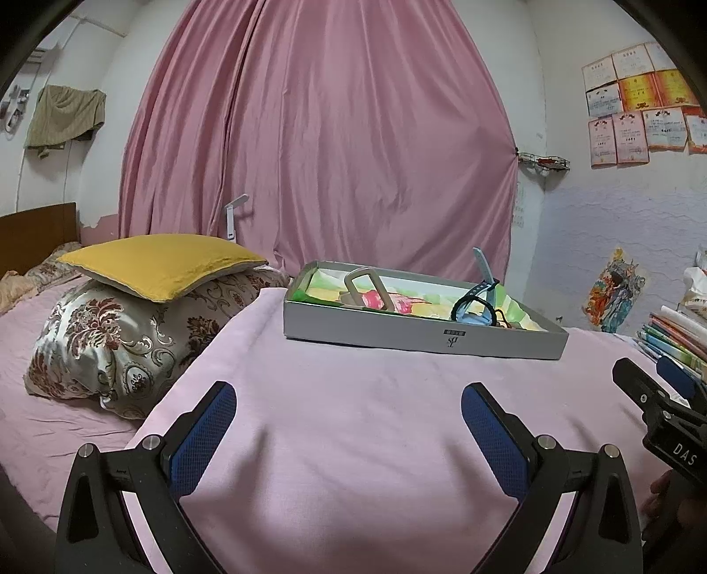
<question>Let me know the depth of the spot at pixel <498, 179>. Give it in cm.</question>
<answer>121.7 cm.</answer>
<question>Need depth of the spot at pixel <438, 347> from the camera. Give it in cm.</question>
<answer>25.9 cm.</answer>
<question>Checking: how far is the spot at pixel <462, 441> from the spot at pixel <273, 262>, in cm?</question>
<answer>140.9 cm.</answer>
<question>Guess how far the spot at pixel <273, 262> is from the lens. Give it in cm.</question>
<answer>143.1 cm.</answer>
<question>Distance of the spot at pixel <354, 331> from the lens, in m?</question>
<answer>0.252 m.</answer>
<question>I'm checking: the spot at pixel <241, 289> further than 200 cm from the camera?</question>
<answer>No.</answer>
